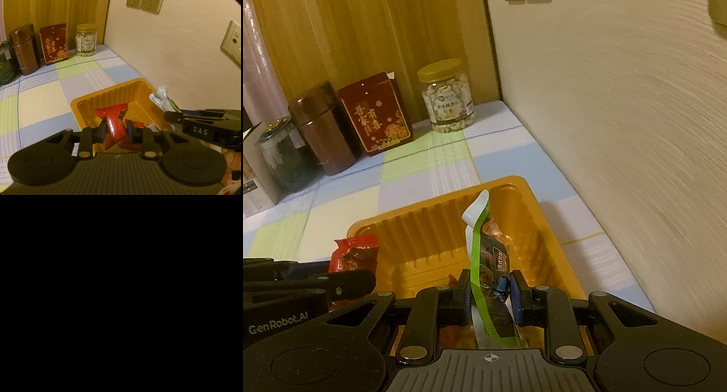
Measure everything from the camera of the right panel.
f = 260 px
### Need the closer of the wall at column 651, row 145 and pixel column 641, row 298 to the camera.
the wall at column 651, row 145

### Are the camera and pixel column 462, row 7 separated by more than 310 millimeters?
yes

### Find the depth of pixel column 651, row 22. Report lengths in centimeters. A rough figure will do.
13 centimeters

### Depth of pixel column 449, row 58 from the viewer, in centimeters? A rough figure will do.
54 centimeters

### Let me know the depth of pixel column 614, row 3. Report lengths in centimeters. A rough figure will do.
15 centimeters

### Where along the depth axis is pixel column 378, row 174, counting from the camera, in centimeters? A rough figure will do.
48 centimeters

